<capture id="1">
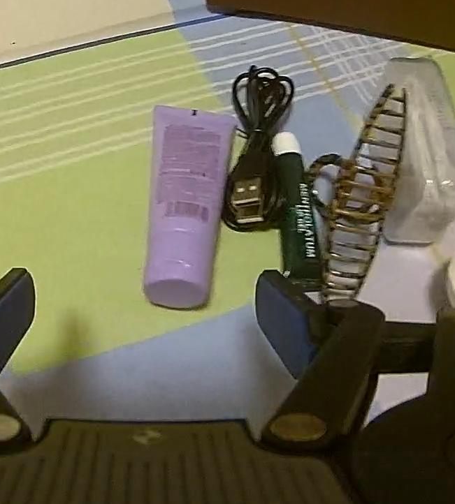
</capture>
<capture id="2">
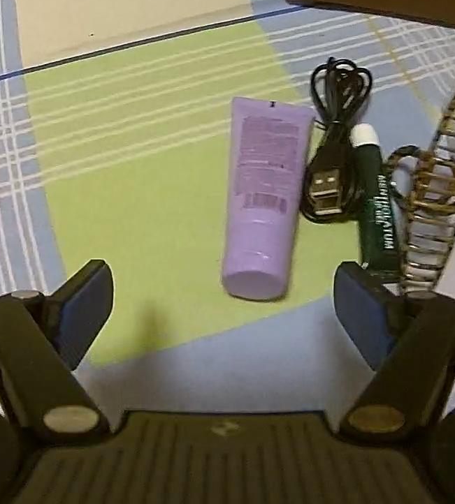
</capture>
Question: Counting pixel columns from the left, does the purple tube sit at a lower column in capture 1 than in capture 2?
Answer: Yes.

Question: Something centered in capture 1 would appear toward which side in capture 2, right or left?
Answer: Right.

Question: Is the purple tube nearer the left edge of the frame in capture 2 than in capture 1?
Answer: No.

